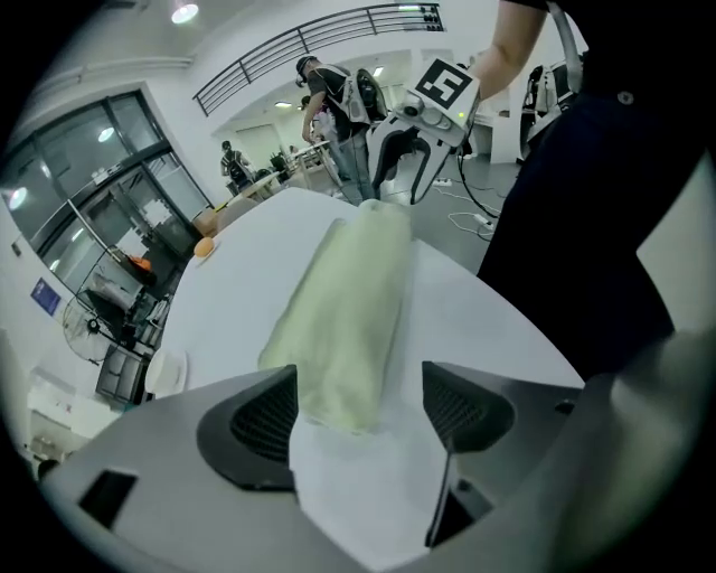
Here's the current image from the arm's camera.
Of the two, the surface at (369, 254) and the surface at (360, 422), the farther is the surface at (369, 254).
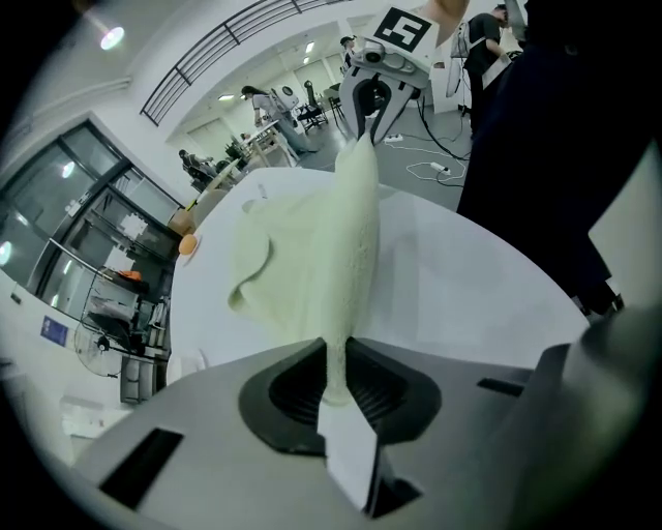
Of the two, the surface at (217, 182) and the surface at (340, 253), the farther is the surface at (217, 182).
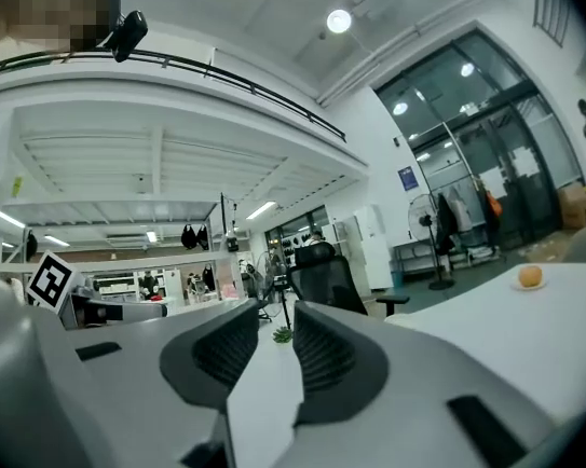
Of the two, the surface at (340, 105) and the surface at (228, 168), the farther is the surface at (340, 105).
